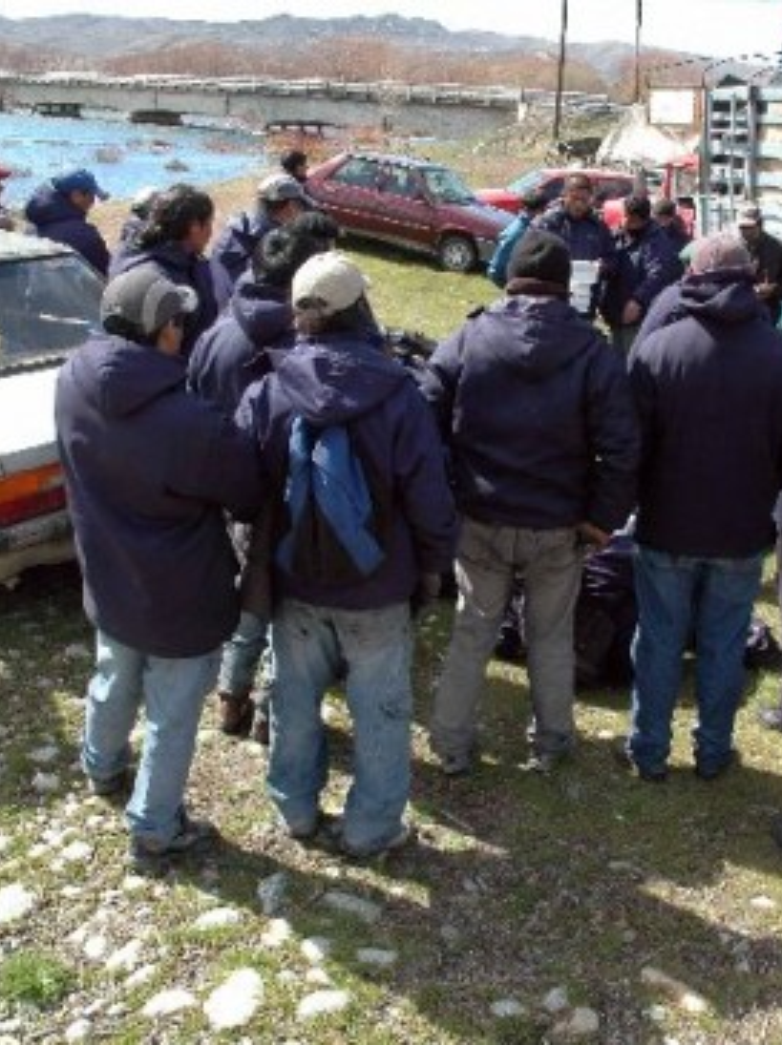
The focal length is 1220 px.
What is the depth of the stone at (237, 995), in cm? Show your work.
Edge pixels: (209, 1024), (261, 977)
Physical size ≈ 19.4 cm
Size in pixels = sqrt((261 - 209)^2 + (1024 - 977)^2) = 70 px
Depth = focal length * physical size / size in pixels = 1220 * 19.4 / 70 = 338.1 cm
